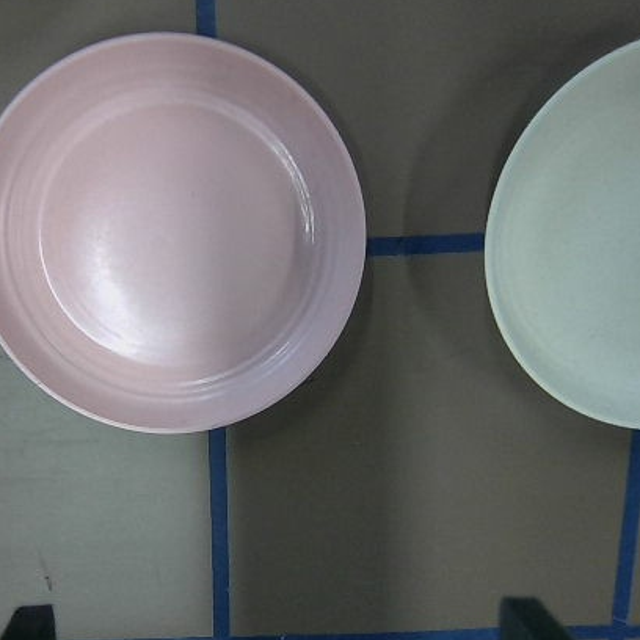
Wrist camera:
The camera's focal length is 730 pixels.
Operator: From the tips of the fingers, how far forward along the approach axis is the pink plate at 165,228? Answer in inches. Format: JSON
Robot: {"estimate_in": 9.4}
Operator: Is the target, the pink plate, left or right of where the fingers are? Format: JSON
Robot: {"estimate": "left"}
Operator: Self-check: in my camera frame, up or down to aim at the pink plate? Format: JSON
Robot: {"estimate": "up"}
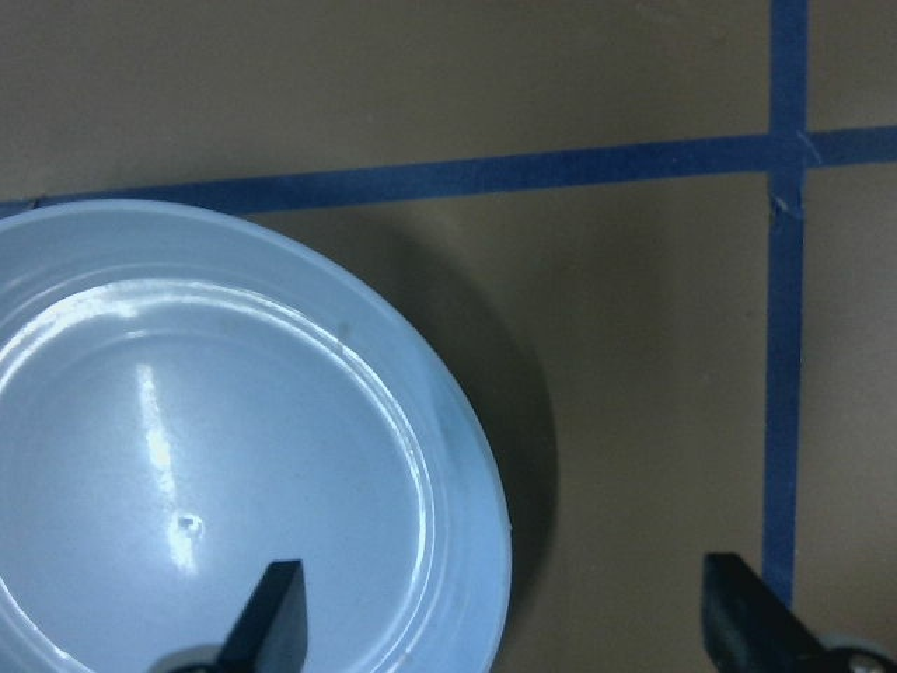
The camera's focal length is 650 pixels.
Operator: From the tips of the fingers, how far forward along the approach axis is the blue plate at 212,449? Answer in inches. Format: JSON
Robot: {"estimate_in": 1.6}
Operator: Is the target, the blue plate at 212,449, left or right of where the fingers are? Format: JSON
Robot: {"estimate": "left"}
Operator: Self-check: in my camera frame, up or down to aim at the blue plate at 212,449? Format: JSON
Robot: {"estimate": "up"}
